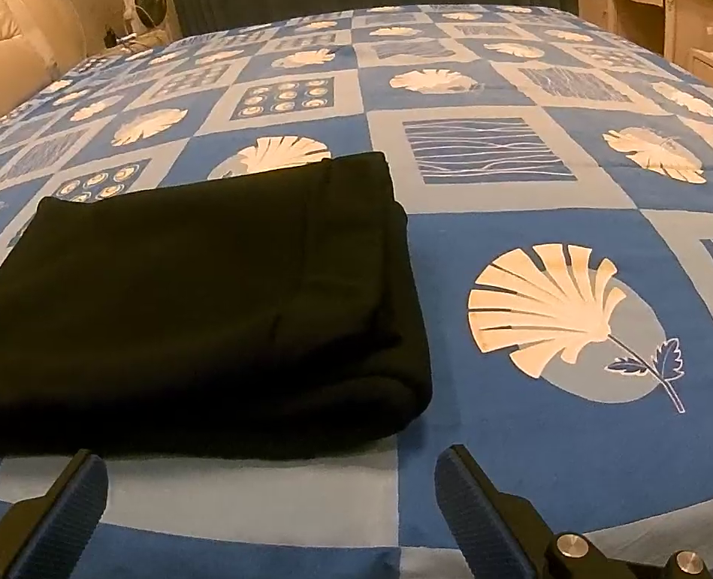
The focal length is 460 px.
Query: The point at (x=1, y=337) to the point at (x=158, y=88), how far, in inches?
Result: approximately 31.3 in
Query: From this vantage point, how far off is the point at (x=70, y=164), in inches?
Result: approximately 22.4 in
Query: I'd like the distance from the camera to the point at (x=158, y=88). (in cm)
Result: approximately 83.5 cm
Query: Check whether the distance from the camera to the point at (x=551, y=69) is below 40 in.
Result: yes
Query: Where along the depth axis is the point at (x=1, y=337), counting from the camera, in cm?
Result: approximately 21.0 cm
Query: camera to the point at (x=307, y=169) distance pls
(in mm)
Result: approximately 280 mm
